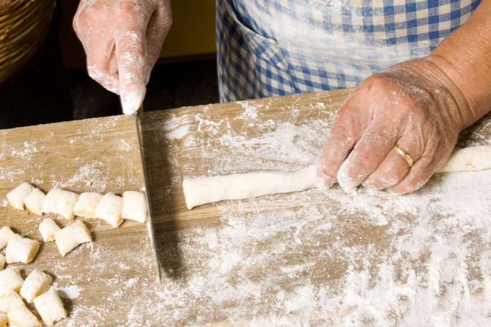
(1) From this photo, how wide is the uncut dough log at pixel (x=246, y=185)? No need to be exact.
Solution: 2 cm
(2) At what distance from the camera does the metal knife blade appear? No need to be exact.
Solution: 75 cm
